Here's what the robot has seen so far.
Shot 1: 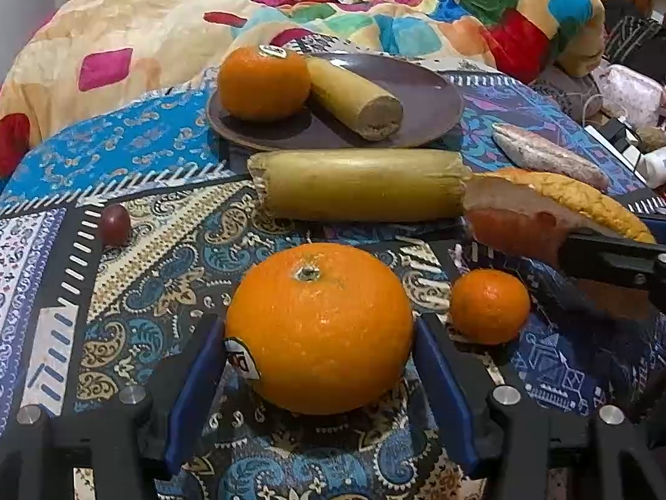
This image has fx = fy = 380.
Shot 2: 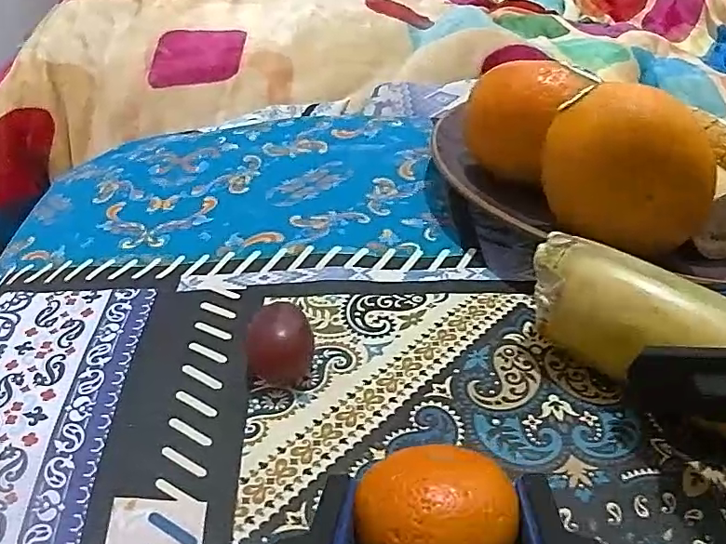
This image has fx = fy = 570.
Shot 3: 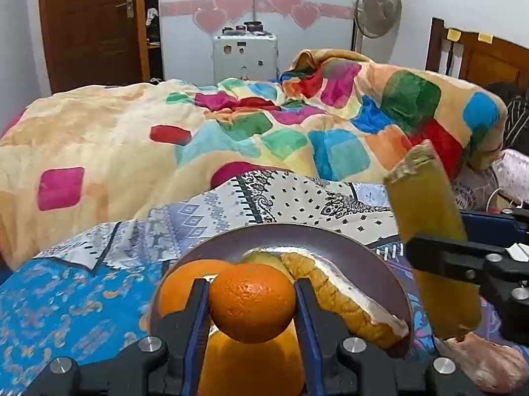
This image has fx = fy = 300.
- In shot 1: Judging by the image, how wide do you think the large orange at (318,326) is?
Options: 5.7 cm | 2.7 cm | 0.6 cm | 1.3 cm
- 5.7 cm
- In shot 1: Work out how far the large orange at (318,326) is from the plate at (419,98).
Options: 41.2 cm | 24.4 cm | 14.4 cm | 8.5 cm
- 24.4 cm
